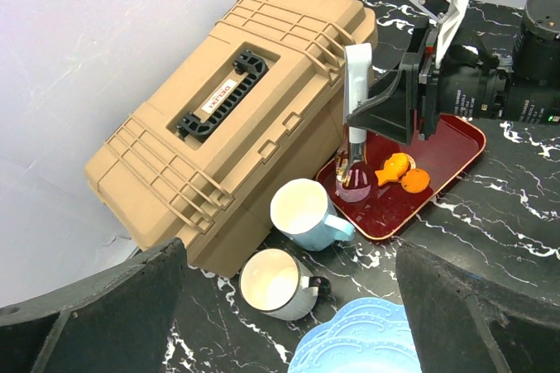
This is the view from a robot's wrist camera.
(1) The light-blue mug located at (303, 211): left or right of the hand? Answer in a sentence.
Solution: The side of the gripper that the light-blue mug located at (303, 211) is on is the right.
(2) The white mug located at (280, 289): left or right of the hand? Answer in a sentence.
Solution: The side of the gripper that the white mug located at (280, 289) is on is the left.
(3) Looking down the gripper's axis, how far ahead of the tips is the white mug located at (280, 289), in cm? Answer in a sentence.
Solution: For the fingertips to be even with the white mug located at (280, 289), the arm must advance 13.0 centimetres.
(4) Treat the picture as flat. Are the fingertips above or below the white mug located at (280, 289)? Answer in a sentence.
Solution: In the picture, the fingertips are above the white mug located at (280, 289).
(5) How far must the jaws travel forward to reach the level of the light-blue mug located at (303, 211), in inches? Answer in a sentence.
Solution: The forward offset of the light-blue mug located at (303, 211) from the gripper's fingertips along the gripper's pointing direction is 8.6 inches.
